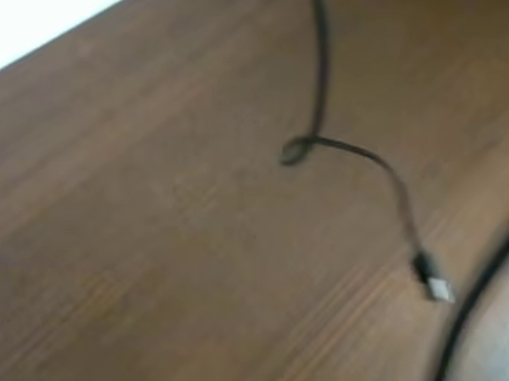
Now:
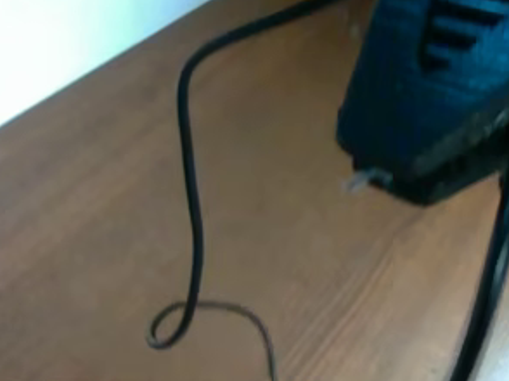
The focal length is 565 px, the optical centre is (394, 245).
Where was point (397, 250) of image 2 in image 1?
[469, 177]
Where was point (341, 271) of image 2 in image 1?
[411, 192]
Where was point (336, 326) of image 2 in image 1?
[401, 247]
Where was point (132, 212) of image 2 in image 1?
[208, 115]
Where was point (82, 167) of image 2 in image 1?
[162, 66]
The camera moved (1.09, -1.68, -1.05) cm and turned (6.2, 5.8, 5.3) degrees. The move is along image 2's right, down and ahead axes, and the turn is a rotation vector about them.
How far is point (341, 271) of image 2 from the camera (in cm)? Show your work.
Match in image 1: (411, 192)
Lens distortion: small
With the camera's turn undone = (411, 192) rotated by (-6.2, -5.8, -5.3) degrees = (352, 255)
Shift in y = 255 - 271 = -16 px
Pixels from centre = 255 - 245 = 10 px
Depth = (focal length * move down - pixels from centre * move ahead) / shift = (565 * (-1.68) - 10 * (-1.05)) / (-16) = (-949.2 - (-10.5)) / (-16) = -938.7 / (-16) = 58.7 cm
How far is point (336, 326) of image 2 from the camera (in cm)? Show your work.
Match in image 1: (401, 247)
Lens distortion: small
With the camera's turn undone = (401, 247) rotated by (-6.2, -5.8, -5.3) degrees = (347, 310)
Shift in y = 310 - 326 = -16 px
Pixels from centre = 310 - 245 = 65 px
Depth = (focal length * move down - pixels from centre * move ahead) / shift = (565 * (-1.68) - 65 * (-1.05)) / (-16) = (-949.2 - (-68.25)) / (-16) = -880.95 / (-16) = 55.1 cm
